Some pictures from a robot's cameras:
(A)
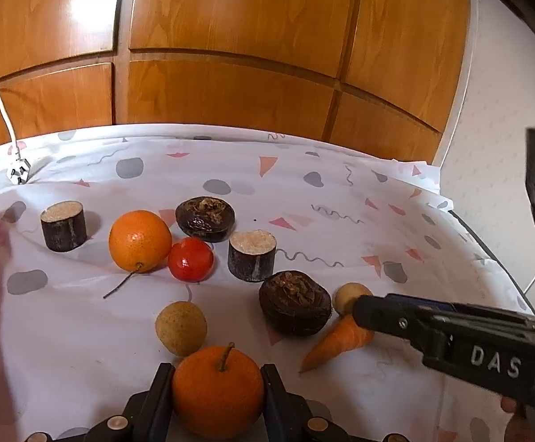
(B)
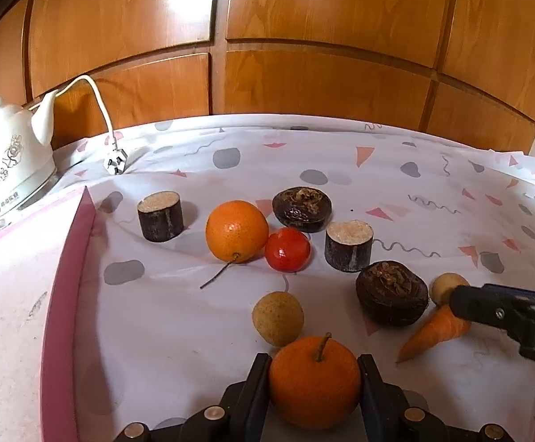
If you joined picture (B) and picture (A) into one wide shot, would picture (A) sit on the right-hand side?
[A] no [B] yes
B
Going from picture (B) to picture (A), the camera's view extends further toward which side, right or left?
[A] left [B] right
B
